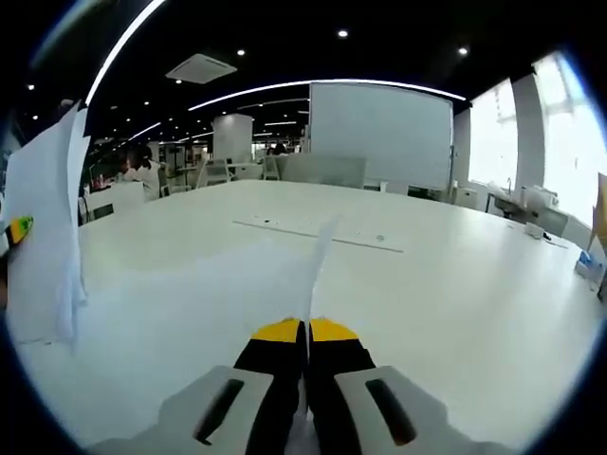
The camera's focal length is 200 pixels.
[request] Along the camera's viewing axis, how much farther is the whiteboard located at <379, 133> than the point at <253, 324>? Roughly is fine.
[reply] 856 mm
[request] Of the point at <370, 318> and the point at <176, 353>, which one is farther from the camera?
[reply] the point at <370, 318>
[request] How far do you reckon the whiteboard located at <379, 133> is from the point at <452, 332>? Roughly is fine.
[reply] 1132 mm
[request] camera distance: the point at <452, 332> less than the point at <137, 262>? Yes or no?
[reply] yes
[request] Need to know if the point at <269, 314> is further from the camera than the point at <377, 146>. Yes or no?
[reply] no
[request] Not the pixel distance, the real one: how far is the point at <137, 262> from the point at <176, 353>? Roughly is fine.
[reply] 178 mm
